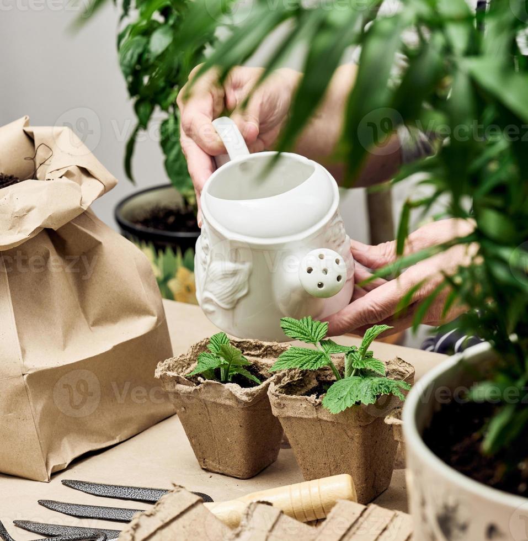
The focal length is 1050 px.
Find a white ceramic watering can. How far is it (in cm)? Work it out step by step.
Pixel: (269, 241)
Opposite edges: (229, 118), (279, 340)
Size in pixels = √((279 - 229)² + (340 - 118)²) = 228 px
Real size ≈ 13.5 cm
Depth = focal length × real size / size in pixels = 1050 × 13.5 / 228 = 62.2 cm
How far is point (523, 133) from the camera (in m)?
0.384
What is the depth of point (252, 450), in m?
0.646
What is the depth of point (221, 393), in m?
0.634
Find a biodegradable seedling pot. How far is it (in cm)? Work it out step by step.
Pixel: (340, 430)
Opposite edges: (270, 385), (393, 466)
Size in pixels = √((393 - 270)² + (466 - 385)²) = 147 px
Real size ≈ 8.4 cm
Depth = focal length × real size / size in pixels = 1050 × 8.4 / 147 = 60.0 cm
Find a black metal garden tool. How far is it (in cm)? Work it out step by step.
Pixel: (123, 491)
Opposite edges: (60, 481), (212, 500)
Size in pixels = √((212 - 60)² + (500 - 481)²) = 153 px
Real size ≈ 9.2 cm
Depth = focal length × real size / size in pixels = 1050 × 9.2 / 153 = 63.1 cm
